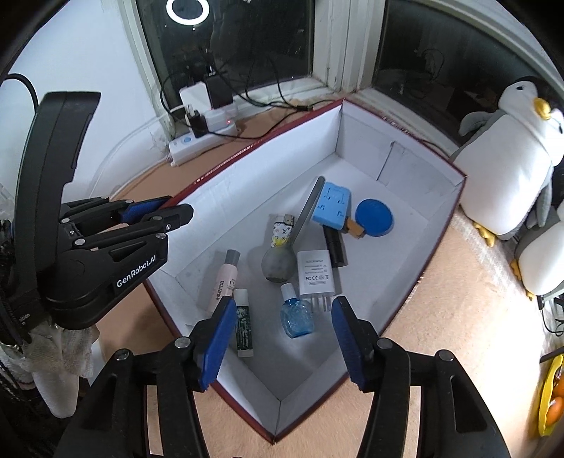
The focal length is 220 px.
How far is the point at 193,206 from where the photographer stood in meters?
0.191

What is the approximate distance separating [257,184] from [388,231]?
0.560 ft

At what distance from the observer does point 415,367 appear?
61mm

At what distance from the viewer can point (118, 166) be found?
11.09 inches

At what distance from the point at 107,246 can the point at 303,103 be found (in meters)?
0.459

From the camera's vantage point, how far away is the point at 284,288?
0.725 feet

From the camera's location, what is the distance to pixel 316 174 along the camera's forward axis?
30.0 centimetres

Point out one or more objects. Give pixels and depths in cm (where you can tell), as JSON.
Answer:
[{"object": "lip balm", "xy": [244, 326], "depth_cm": 20.1}, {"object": "large plush penguin", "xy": [511, 162]}, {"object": "box", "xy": [356, 148], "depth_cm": 28.4}]

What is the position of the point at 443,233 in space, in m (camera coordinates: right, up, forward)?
(0.132, 0.010, 0.144)

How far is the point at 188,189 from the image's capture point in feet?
0.566

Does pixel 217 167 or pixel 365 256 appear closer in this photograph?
pixel 217 167

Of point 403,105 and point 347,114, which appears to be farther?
point 403,105

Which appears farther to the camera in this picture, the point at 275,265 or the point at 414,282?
the point at 275,265

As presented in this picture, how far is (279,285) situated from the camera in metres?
0.233

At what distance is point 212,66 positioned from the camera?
0.250 meters

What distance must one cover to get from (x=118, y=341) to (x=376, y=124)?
432 millimetres

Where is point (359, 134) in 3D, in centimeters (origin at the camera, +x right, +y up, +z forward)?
(10.6, 15.5, 26.1)

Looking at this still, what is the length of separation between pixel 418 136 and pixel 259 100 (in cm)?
35.1
